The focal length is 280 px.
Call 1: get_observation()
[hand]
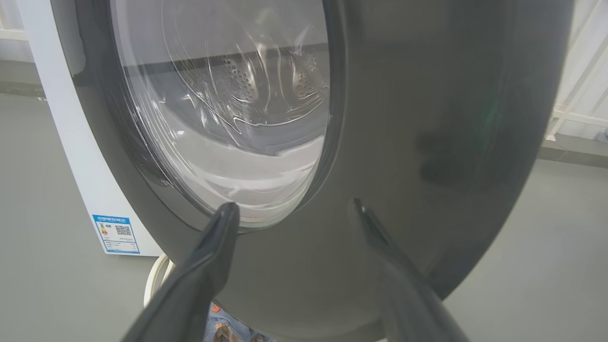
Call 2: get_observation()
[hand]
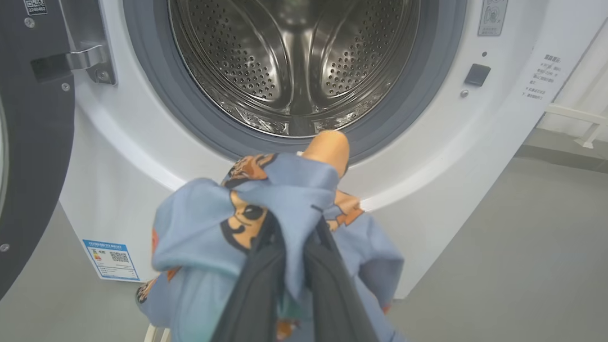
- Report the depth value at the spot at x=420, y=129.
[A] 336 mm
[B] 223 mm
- [A]
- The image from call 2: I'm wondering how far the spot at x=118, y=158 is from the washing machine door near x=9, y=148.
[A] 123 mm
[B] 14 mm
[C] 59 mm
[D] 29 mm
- [A]
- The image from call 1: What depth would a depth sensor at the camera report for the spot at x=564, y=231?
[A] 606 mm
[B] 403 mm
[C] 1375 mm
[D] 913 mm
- [D]
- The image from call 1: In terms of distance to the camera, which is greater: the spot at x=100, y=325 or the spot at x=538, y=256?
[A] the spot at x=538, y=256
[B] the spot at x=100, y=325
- [A]
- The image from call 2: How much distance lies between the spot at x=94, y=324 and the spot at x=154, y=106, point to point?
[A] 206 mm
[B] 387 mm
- [B]
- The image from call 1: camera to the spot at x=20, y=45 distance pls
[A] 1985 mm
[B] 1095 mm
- [B]
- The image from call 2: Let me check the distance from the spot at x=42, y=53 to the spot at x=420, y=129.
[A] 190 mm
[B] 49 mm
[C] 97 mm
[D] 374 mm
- [D]
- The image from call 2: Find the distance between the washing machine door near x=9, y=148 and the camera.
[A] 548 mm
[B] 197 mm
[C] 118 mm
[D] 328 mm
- [B]
